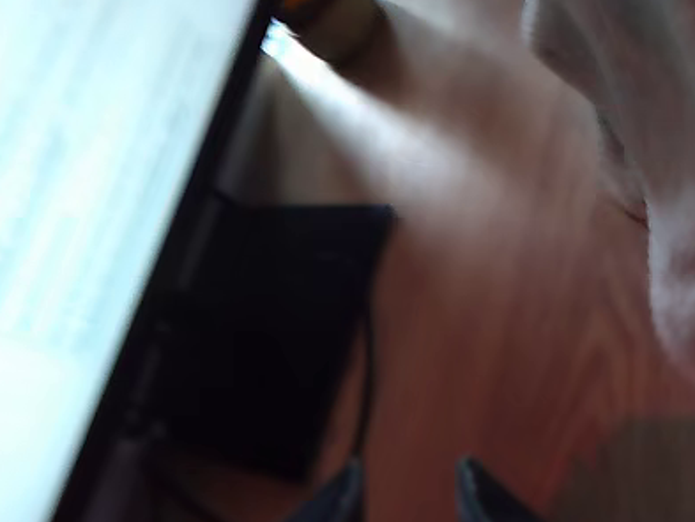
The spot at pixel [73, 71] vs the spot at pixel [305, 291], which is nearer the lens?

the spot at pixel [73, 71]

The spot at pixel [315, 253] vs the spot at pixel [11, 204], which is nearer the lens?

the spot at pixel [11, 204]

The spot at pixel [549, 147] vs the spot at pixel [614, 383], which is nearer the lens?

the spot at pixel [614, 383]

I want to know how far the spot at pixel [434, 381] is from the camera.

430 millimetres

